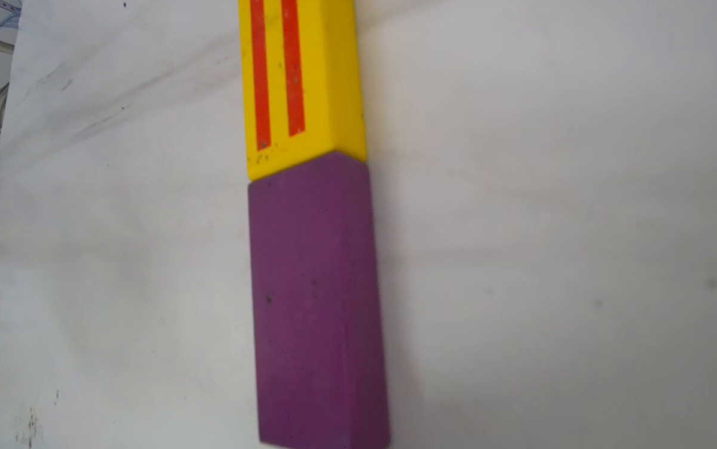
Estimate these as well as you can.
the striped yellow block at (301, 53) camera depth (centimeters) ... 9.1
3D dist the spot at pixel (157, 186) to the striped yellow block at (301, 53) (centimeters) ... 8.8
estimated depth of the spot at pixel (143, 116) (centimeters) ... 15.8
more distant of the spot at pixel (93, 134) / the spot at pixel (157, 186) ... spot at pixel (93, 134)
